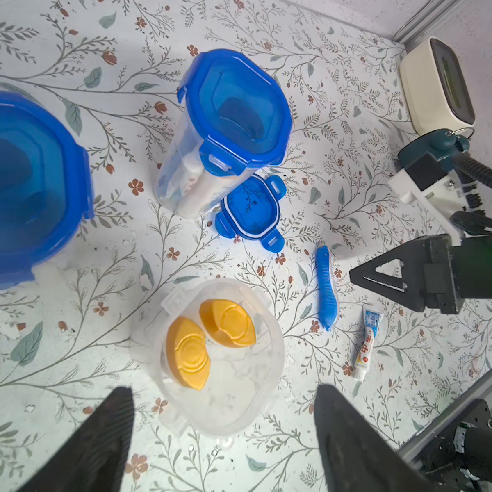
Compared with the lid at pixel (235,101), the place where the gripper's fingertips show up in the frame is lower.
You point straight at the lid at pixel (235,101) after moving 0 cm to the right and 8 cm up.
